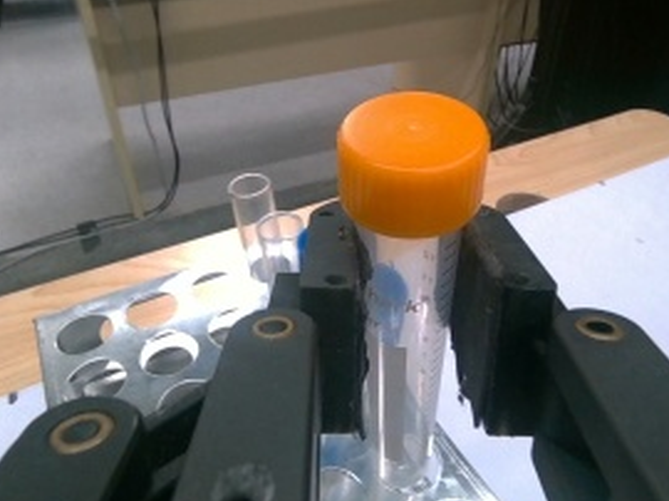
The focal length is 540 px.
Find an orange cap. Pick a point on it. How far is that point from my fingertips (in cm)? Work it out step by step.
Where the fingertips would meet: at (393, 247), depth: about 11.2 cm
Orange cap: at (415, 135), depth: about 8.6 cm
Ahead = object depth - fingertip depth = 8.6 - 11.2 = -2.6 cm
Right of the fingertips: about 0.1 cm
Down from the fingertips: about -1.8 cm
Distance = sqrt(ahead^2 + right^2 + down^2) = sqrt((-2.6)^2 + 0.1^2 + (-1.8)^2) = 3.2 cm
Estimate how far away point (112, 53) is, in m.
1.29
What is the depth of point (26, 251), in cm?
142.9
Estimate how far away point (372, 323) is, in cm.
9.8
